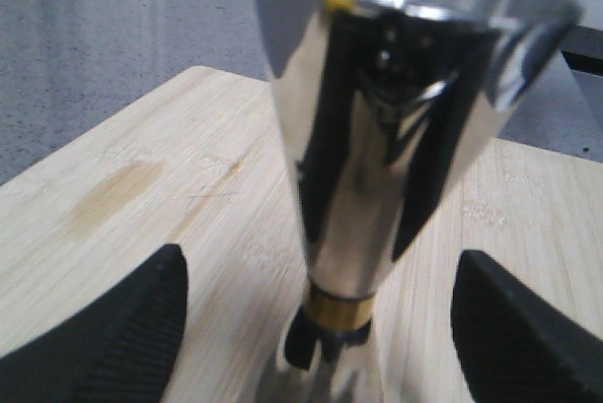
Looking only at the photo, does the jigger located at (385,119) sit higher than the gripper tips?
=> yes
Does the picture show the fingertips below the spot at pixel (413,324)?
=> no
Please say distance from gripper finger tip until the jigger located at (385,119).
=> 7 centimeters
